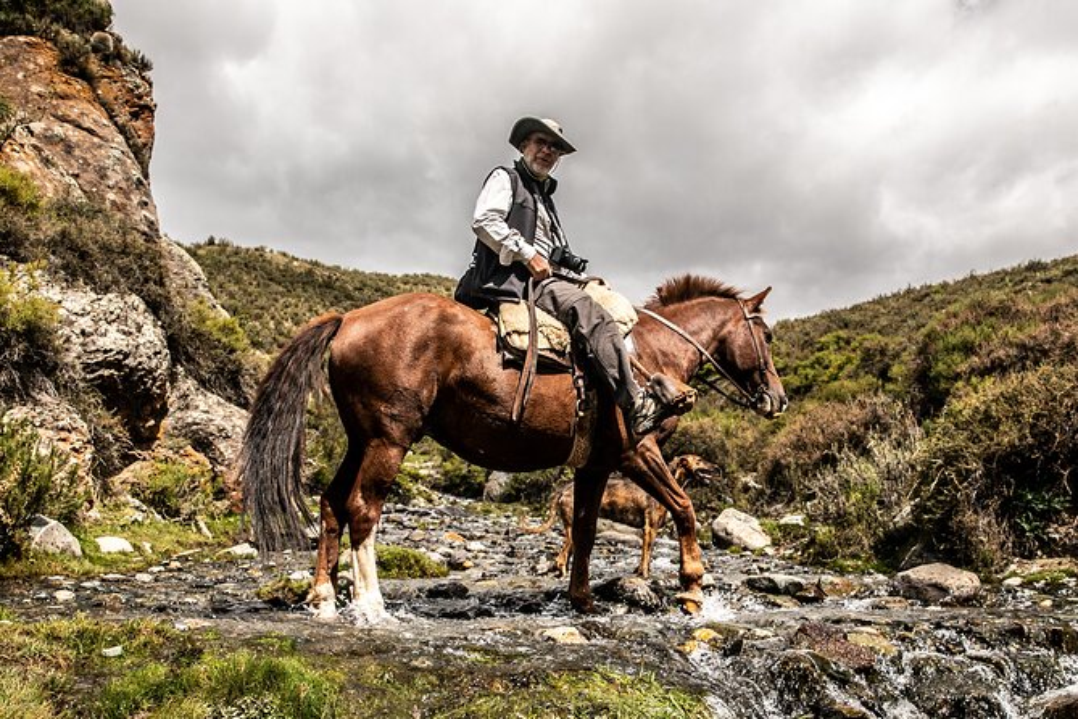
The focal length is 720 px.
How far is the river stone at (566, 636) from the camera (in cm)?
547.7
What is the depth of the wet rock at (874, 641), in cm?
548.0
